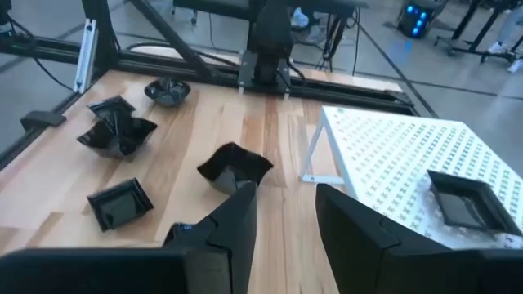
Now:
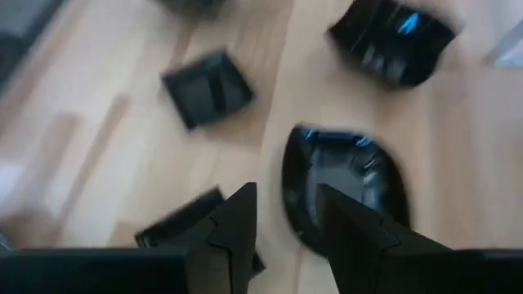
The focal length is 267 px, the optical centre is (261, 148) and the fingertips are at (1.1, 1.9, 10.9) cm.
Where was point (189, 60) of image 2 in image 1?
[109, 186]
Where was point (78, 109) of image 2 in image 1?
[17, 223]
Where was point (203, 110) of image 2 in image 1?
[115, 219]
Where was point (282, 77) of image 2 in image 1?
[173, 195]
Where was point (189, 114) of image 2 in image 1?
[104, 222]
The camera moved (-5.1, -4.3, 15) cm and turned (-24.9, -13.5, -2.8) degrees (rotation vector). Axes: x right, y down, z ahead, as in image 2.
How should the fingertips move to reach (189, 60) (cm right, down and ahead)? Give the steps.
Same point in image 1: (109, 186)
Lens distortion: small
Without the rotation = (109, 186) rotated by (24.9, 13.5, 2.8) degrees = (182, 63)
Parallax in x = 182 − 189 = -7 px, too small to triangulate
Estimated depth ≈ 24.6 cm
Right of the camera = (x − centre x) × depth / focal length = (189 − 261) × 24.6 / 267 = -6.6 cm
Down from the camera = (y − centre y) × depth / focal length = (60 − 148) × 24.6 / 267 = -8.1 cm
From the fingertips = (right, down, depth) − fingertips = (-6.6, -8.1, 24.6) − (1.1, 1.9, 10.9) = (-7.7, -10.0, 13.7) cm
Between the fingers? no
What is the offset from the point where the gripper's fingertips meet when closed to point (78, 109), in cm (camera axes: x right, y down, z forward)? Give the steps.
Same point in image 1: (17, 223)
Lens distortion: small
Without the rotation = (17, 223) rotated by (24.9, 13.5, 2.8) degrees = (116, 93)
Parallax in x = 116 − 78 = 38 px
Pixels from centre = 116 − 261 = -145 px
Depth = (focal length × move right − pixels from centre × move ahead) / parallax = (267 × (-5.1) − (-145) × 15) / 38 = (-1361.7 − (-2175)) / 38 = 813.3 / 38 = 21.4 cm
Right of the camera ≈ -14.9 cm
Down from the camera ≈ -3.2 cm
From the fingertips = (right, down, depth) − fingertips = (-14.9, -3.2, 21.4) − (1.1, 1.9, 10.9) = (-16.0, -5.1, 10.5) cm
Between the fingers? no
